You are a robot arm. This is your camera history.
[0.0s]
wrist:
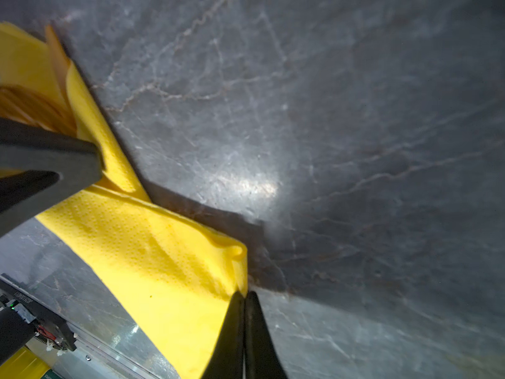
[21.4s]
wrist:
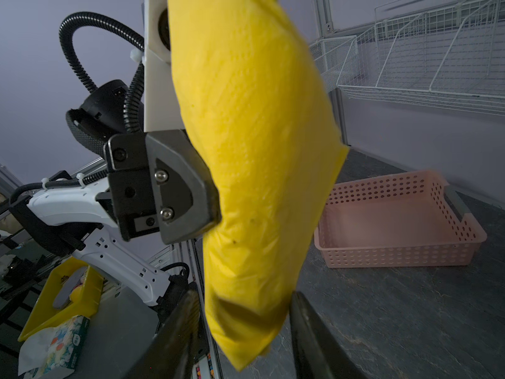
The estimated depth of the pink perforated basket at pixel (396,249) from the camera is 45.0 cm.
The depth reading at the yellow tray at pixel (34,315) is 69.2 cm.
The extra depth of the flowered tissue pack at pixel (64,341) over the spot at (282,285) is 50.7 cm.
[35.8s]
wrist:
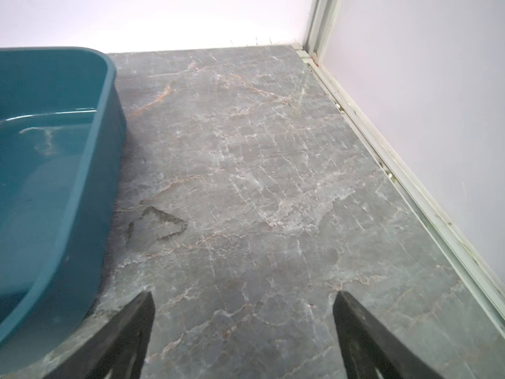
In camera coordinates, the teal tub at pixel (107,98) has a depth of 15.9 cm.
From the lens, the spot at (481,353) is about 15.3 cm away.
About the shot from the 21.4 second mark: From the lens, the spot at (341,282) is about 51.1 cm away.
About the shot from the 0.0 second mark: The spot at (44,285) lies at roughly 25.7 cm from the camera.
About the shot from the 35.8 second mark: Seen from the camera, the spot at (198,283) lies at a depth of 15.8 cm.
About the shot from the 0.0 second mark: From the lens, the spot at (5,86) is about 9.1 cm away.
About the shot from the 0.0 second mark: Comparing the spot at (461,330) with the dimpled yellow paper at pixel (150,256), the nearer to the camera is the spot at (461,330).
